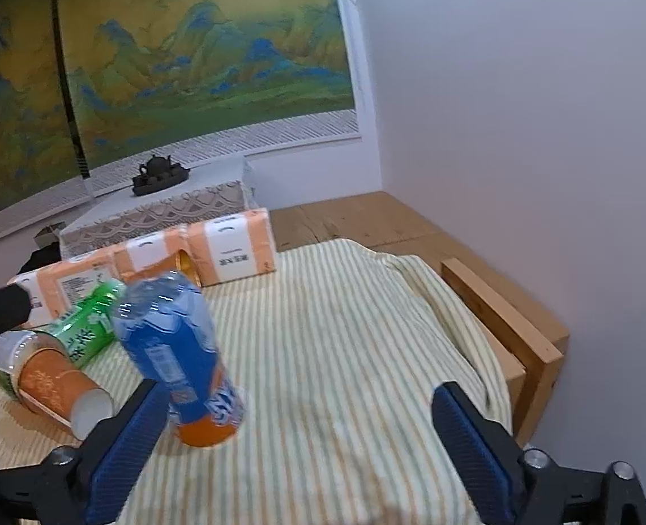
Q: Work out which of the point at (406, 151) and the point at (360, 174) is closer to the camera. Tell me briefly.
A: The closer one is the point at (406, 151).
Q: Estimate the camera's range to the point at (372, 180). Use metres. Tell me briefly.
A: Looks like 1.90 m.
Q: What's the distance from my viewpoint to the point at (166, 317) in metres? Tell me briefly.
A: It's 0.19 m away.
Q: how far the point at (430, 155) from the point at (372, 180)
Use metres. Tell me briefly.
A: Roughly 0.62 m in a straight line.
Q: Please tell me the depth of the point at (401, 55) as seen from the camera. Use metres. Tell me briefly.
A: Roughly 1.26 m.
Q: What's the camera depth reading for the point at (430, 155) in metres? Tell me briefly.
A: It's 1.30 m away.
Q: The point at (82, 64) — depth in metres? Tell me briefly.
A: It's 1.29 m away.
